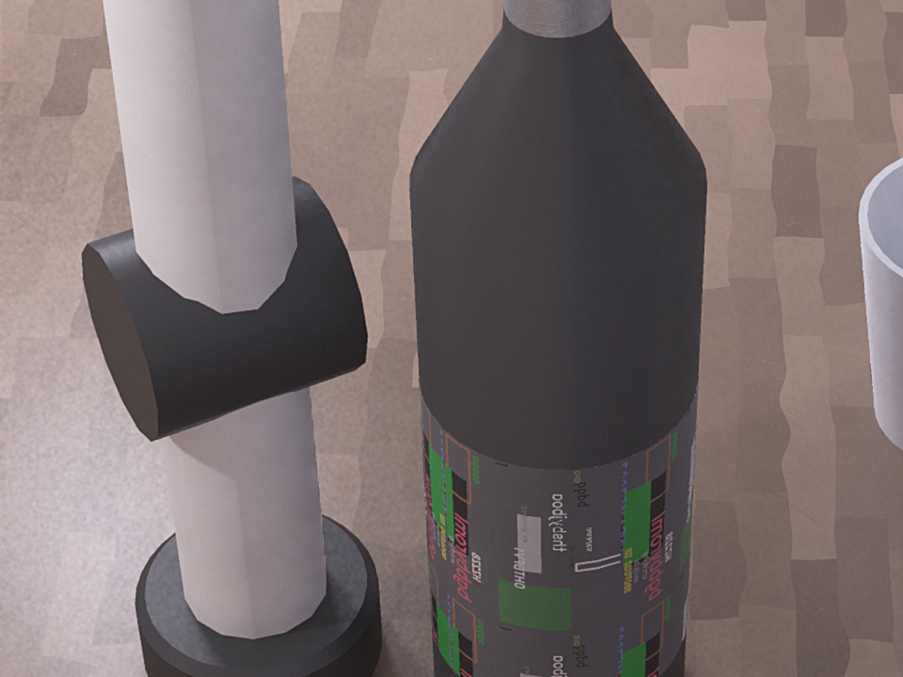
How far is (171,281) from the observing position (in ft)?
2.650

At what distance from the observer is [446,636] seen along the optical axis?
0.889 metres

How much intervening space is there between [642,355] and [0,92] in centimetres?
51.3

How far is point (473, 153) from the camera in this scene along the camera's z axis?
2.471ft

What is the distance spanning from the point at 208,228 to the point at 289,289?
0.138ft

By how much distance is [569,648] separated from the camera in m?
0.859

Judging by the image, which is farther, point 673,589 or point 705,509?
point 705,509

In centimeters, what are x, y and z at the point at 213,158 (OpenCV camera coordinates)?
(-6.9, -5.2, 77.0)

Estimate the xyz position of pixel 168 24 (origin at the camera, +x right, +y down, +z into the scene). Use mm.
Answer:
(-78, -87, 736)

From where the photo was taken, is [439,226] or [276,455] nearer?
[439,226]

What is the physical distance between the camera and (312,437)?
2.896 ft

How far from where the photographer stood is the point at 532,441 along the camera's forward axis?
2.613 feet

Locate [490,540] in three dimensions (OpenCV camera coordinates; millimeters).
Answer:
(12, 63, 833)

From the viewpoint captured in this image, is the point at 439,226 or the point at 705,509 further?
the point at 705,509

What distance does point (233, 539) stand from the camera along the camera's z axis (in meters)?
0.882

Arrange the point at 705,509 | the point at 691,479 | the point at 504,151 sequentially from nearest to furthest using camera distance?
the point at 504,151, the point at 691,479, the point at 705,509

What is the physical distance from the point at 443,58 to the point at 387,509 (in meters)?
0.285

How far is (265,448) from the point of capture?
856mm

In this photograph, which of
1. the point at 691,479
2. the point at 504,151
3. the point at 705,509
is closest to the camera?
the point at 504,151

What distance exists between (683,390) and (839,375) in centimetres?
25.8

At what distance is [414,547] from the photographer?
39.07 inches

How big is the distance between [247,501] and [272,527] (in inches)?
0.64

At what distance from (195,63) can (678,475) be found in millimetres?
207
